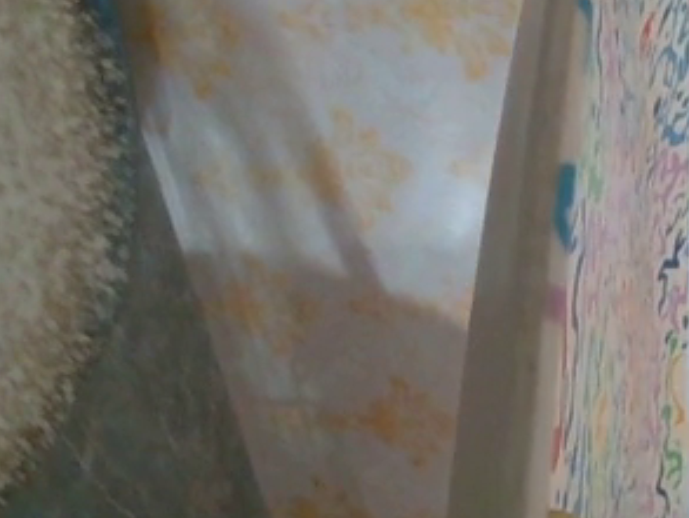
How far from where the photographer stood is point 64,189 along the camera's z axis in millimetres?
363

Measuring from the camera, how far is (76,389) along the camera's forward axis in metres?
0.36

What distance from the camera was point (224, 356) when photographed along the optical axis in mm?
495

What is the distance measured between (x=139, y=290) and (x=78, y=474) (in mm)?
84

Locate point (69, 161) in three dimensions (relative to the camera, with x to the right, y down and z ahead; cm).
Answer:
(-10.4, -3.7, 36.7)

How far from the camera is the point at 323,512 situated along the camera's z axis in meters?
0.54

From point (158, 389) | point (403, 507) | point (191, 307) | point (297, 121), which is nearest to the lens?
point (297, 121)

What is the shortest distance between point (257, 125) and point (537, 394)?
355 millimetres

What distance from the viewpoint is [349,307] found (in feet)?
1.48

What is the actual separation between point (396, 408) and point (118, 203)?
0.585 ft

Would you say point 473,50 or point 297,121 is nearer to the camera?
point 473,50

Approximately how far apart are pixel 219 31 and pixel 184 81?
31mm

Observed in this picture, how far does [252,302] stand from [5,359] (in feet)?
0.50

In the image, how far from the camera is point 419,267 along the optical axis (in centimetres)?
42.7

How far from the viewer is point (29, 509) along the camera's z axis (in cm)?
37.4

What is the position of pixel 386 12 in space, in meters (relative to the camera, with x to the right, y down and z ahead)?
(0.017, -0.098, 0.368)

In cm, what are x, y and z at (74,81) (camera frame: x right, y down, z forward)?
(-10.3, -6.8, 36.8)

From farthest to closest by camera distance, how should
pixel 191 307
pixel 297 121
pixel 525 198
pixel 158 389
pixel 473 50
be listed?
pixel 191 307, pixel 158 389, pixel 297 121, pixel 473 50, pixel 525 198

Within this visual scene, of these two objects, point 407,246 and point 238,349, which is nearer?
point 407,246

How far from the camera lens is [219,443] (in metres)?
0.50

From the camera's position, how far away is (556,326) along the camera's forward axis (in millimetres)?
73

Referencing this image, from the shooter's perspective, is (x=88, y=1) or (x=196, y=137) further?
(x=196, y=137)

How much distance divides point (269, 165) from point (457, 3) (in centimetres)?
11.9
